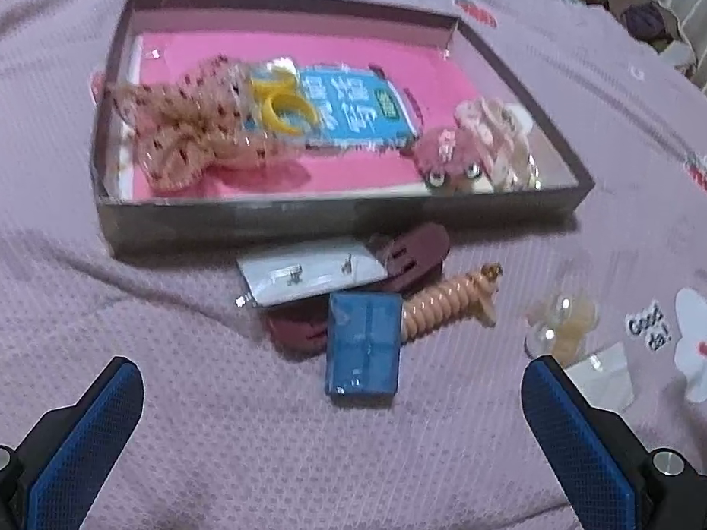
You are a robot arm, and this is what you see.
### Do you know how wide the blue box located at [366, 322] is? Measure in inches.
1.2 in

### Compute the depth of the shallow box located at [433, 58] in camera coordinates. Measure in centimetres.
It's roughly 40.7 cm from the lens.

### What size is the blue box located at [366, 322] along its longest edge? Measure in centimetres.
Maybe 4.5 cm.

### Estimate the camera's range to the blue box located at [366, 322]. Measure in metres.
It's about 0.194 m away.

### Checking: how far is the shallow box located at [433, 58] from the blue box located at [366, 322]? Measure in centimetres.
I'd say 30.4 cm.

